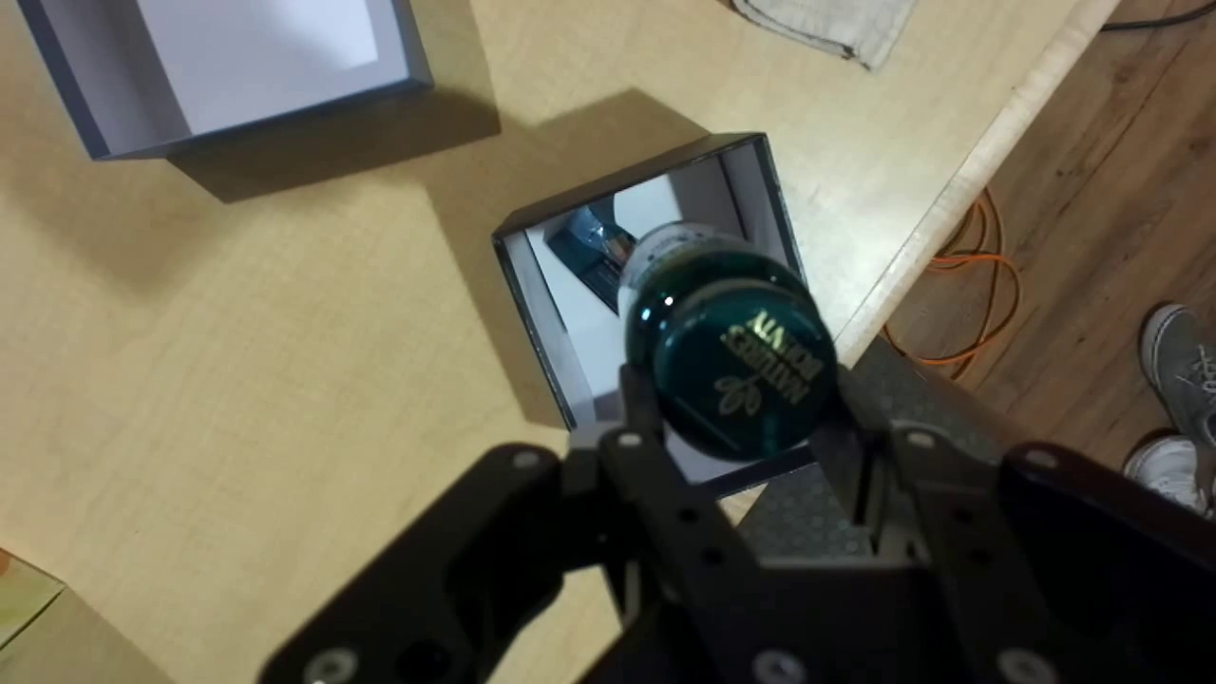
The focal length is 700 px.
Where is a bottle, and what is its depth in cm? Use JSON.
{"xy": [728, 340], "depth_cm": 15.2}
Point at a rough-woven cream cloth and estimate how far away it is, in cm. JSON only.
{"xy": [863, 39], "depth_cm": 36.4}
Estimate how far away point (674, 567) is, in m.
0.088
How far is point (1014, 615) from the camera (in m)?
0.078
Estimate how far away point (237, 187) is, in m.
0.381
